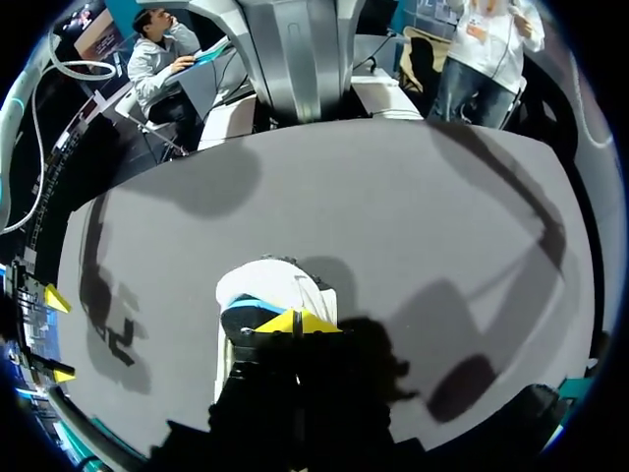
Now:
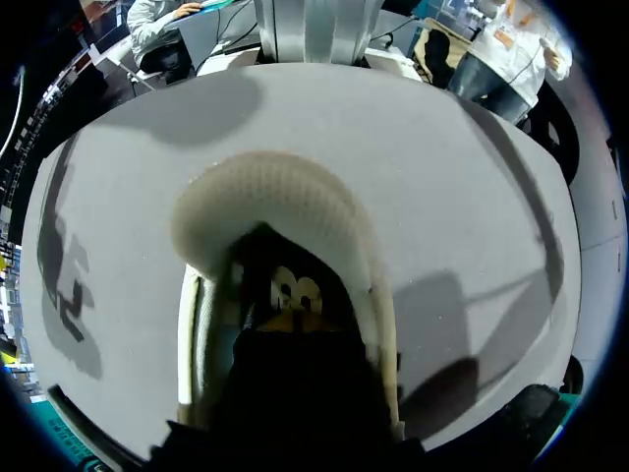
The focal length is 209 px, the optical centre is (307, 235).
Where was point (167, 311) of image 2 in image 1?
[208, 337]
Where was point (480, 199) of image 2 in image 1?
[452, 223]
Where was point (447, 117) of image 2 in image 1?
[420, 150]
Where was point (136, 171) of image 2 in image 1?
[170, 235]
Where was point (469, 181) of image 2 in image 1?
[440, 209]
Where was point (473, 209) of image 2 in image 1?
[444, 235]
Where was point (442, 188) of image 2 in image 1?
[411, 223]
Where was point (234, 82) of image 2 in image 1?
[236, 156]
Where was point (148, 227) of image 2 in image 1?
[188, 279]
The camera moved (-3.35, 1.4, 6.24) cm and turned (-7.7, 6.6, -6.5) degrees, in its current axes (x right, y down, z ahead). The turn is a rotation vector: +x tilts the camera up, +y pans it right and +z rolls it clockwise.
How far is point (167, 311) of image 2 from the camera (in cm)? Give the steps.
In image 1: (208, 337)
Lens distortion: too large to triangulate
Estimated depth ≈ 13.3 cm
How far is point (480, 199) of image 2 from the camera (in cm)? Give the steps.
In image 1: (452, 223)
Lens distortion: too large to triangulate
Estimated depth ≈ 16.8 cm
